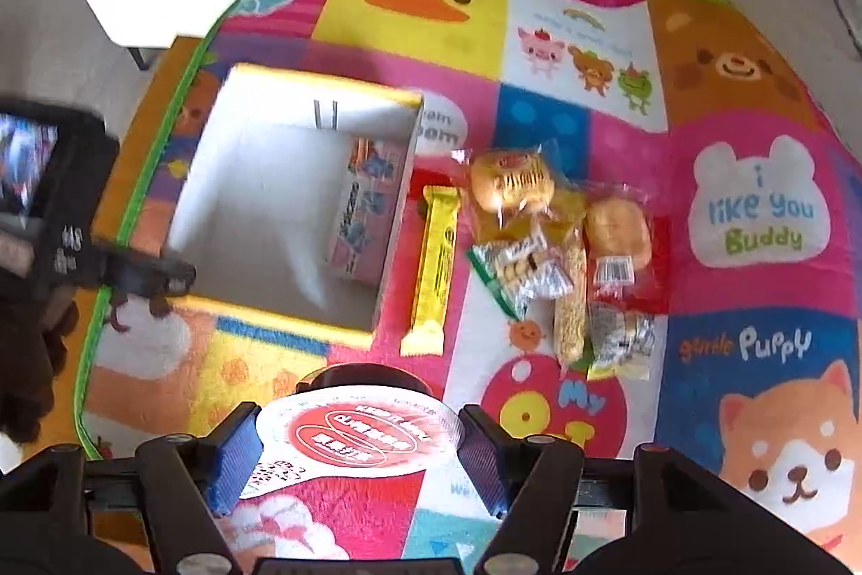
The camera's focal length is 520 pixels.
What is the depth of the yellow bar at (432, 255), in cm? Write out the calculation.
Real size ≈ 14.2 cm
Edge pixels: (420, 355), (442, 186)
Size in the image = √((442 − 420)² + (355 − 186)²) = 170 px
Distance = focal length × real size ÷ size in the image = 520 × 14.2 ÷ 170 = 43.4 cm
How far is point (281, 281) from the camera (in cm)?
42.3
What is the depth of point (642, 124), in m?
0.47
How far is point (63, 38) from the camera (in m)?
1.11
